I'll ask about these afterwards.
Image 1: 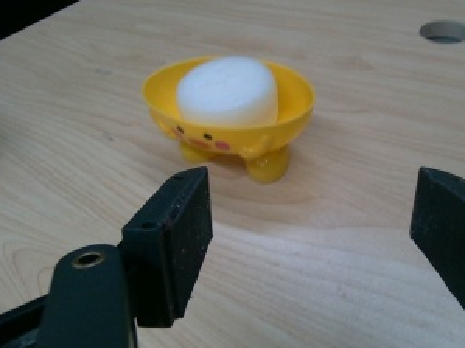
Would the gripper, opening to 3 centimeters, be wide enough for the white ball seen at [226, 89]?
No
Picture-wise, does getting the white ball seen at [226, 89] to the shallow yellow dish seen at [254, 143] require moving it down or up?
Down
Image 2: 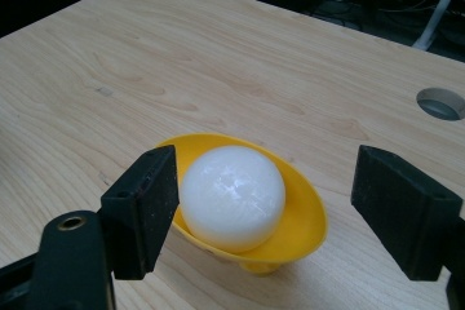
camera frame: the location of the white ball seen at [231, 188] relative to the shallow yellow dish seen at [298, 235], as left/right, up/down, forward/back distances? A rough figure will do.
Left: 4 centimeters, then up: 3 centimeters, then back: 1 centimeter
